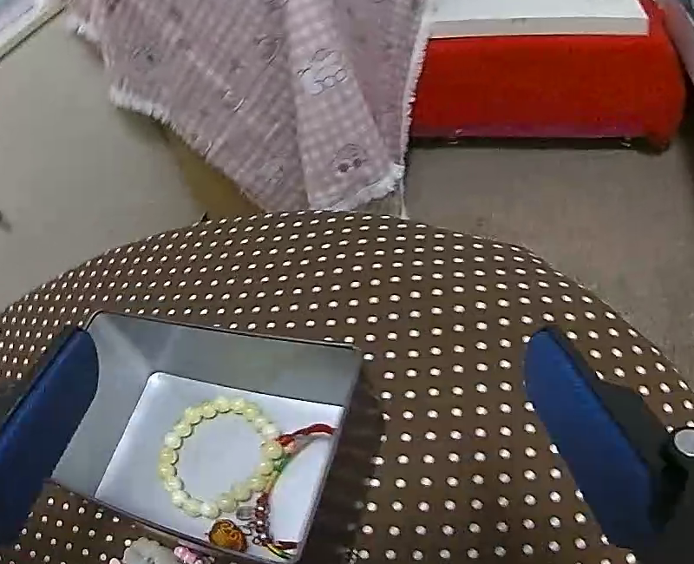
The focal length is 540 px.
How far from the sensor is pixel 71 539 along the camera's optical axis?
0.797 feet

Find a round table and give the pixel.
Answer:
(485, 398)

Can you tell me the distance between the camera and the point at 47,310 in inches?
14.19

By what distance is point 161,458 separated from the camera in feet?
0.864

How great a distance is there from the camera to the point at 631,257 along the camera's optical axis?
109.6 centimetres

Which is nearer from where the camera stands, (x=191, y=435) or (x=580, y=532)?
(x=580, y=532)

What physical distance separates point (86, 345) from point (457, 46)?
1.248 metres

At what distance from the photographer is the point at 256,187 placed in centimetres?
110.6

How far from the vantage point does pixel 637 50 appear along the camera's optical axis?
1040 millimetres

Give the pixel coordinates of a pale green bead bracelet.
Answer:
(216, 455)

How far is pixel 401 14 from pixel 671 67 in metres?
0.679

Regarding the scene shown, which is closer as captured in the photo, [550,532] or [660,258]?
[550,532]

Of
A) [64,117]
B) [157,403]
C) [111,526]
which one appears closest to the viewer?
[111,526]

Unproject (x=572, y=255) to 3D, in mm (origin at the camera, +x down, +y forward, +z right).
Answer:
(-44, 1142, 512)

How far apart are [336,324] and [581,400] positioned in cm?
22.1

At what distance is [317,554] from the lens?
18.3 cm

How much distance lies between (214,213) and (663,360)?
120.8 cm

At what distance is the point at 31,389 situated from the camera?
0.276 feet

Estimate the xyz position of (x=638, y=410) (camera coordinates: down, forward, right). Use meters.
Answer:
(0.024, 0.081, 0.050)
